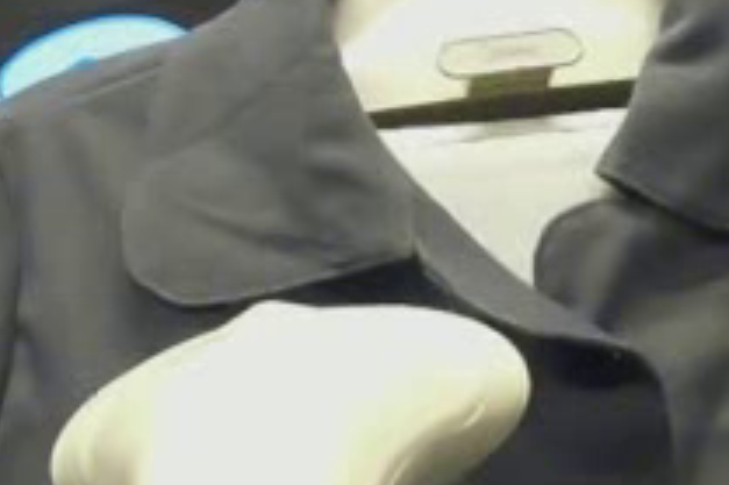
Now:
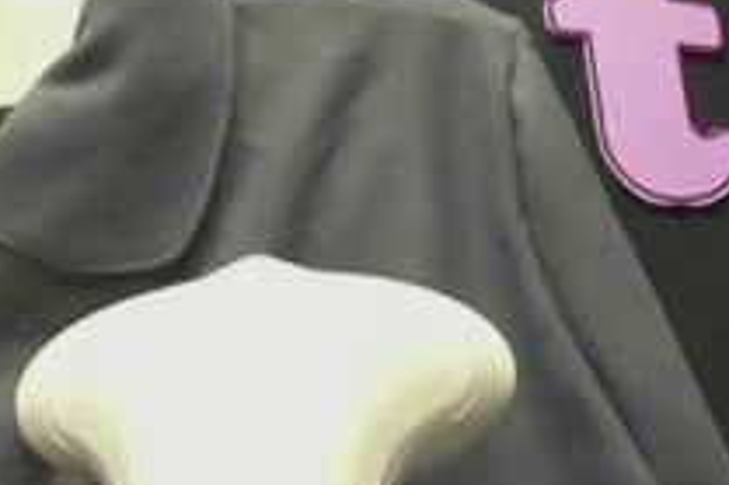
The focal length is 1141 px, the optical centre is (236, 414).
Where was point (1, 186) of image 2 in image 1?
[649, 153]
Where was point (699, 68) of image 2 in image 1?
out of view
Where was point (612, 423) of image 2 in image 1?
out of view
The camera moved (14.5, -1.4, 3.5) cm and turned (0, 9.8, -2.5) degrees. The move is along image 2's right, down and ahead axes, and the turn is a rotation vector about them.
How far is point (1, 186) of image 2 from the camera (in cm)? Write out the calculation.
Same point in image 1: (649, 153)
Lens distortion: too large to triangulate
Depth by eye ≈ 32.3 cm
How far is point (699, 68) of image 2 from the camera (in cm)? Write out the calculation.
Same point in image 1: out of view, so can't triangulate
Depth by eye ≈ 104.2 cm
